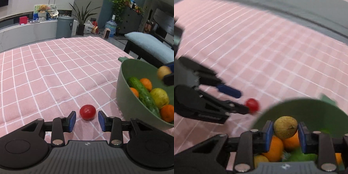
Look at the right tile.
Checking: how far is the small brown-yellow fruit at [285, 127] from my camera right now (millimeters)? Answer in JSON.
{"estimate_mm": 139}
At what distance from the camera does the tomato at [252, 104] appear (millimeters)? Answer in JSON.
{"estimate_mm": 295}
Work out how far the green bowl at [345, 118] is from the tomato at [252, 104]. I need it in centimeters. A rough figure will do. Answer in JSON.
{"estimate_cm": 18}
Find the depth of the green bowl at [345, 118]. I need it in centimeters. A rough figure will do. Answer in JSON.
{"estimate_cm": 22}
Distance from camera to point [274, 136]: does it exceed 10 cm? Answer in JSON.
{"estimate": true}
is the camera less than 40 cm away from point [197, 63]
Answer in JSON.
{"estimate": true}
